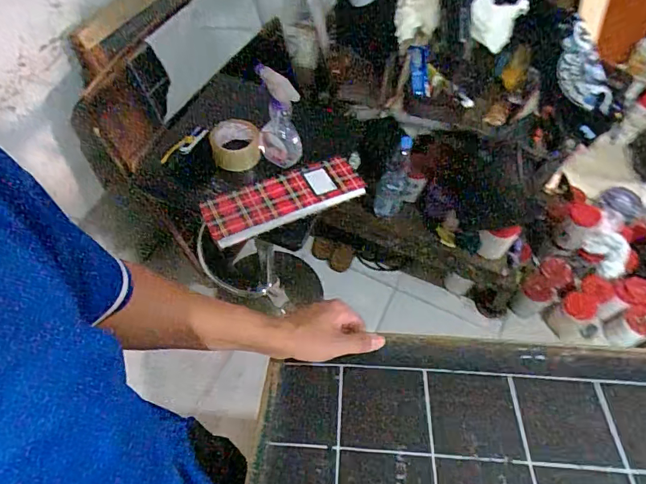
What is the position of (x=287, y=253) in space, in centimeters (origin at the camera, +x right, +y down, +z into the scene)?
(-13.7, 4.6, 177.0)

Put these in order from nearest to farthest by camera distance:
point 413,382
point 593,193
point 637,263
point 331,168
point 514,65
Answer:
point 413,382 < point 331,168 < point 514,65 < point 637,263 < point 593,193

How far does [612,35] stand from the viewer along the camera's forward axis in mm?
1956

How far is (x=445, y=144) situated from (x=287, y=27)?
67.6 centimetres

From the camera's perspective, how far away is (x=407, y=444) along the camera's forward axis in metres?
0.485

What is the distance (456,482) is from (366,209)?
3.820 feet

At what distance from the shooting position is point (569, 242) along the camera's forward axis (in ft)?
5.312

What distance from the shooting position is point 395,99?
123.4 cm

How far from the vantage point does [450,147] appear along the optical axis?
1354 millimetres

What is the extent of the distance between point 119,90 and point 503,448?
3.764ft

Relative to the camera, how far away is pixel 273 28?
1552 millimetres

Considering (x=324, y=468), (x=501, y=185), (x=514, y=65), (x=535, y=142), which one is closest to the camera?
(x=324, y=468)

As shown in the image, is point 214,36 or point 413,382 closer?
point 413,382

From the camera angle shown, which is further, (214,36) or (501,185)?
(501,185)

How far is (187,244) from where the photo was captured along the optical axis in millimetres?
1408

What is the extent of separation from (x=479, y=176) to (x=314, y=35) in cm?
71.8

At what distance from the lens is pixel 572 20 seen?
1.072 m

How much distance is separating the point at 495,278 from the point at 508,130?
0.594 meters

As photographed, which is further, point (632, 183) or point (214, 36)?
point (632, 183)

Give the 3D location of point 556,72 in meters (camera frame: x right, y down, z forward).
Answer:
(0.542, -0.393, 1.053)

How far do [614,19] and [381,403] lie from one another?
2.104 meters

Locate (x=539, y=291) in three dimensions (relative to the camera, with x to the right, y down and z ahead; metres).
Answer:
(0.790, 0.182, 1.655)

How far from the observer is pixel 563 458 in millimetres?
478
